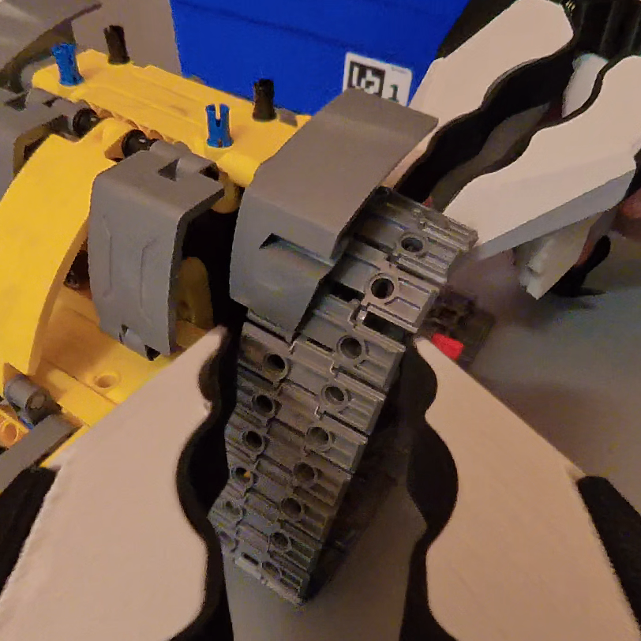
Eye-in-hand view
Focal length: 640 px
| pixel (245, 243) depth from viewpoint | 14 cm |
| camera range to pixel (329, 414) | 14 cm |
| pixel (69, 204) z-depth | 15 cm |
| depth at pixel (29, 135) | 16 cm |
| depth to pixel (173, 99) | 16 cm |
